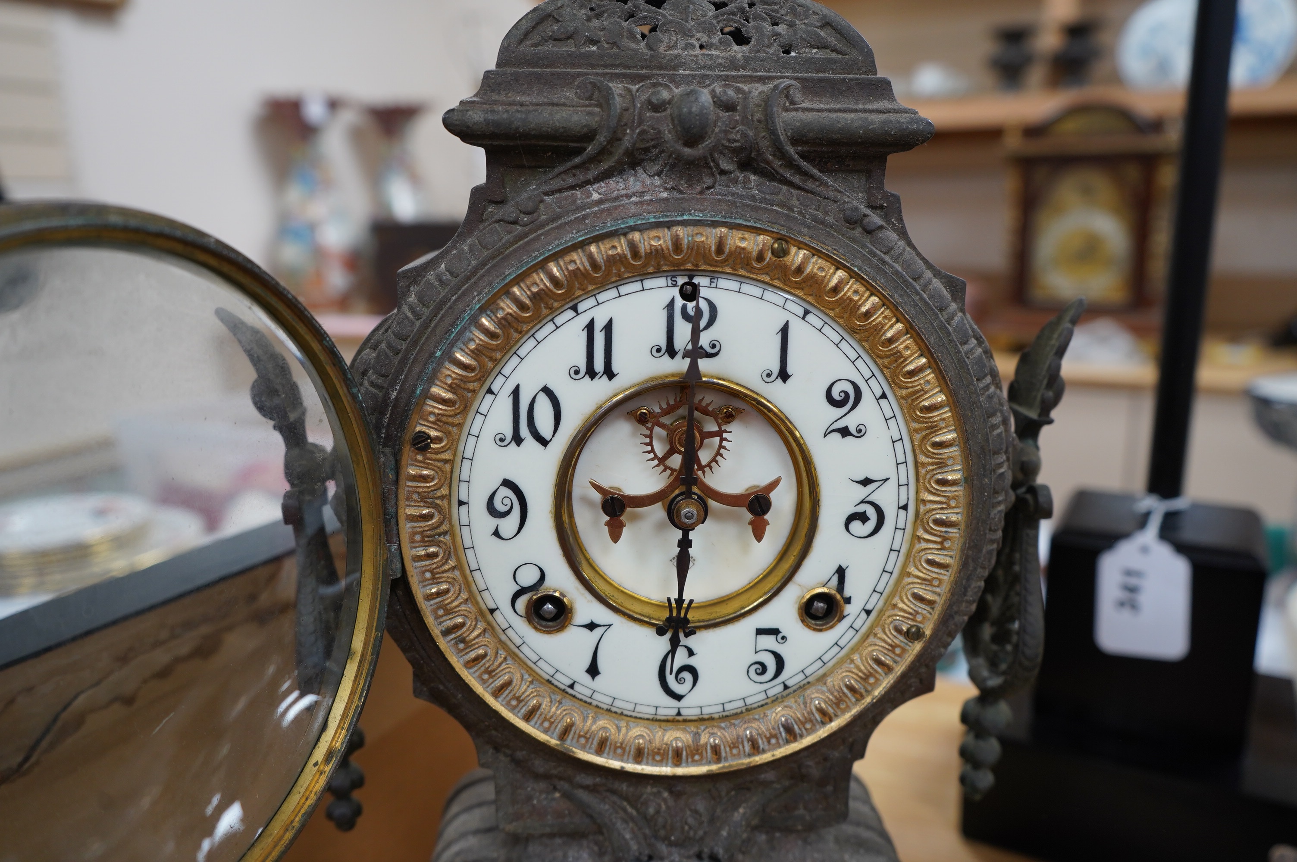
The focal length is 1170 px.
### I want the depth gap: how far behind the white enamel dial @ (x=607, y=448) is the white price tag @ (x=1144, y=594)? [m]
0.087 meters.

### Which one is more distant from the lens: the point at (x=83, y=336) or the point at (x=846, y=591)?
The point at (x=846, y=591).

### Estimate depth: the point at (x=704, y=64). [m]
0.265 meters.

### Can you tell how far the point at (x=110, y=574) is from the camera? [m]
0.310 meters.

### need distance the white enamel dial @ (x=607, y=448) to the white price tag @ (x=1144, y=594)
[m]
0.190 meters.

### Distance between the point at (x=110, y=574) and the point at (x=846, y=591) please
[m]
0.192 meters.

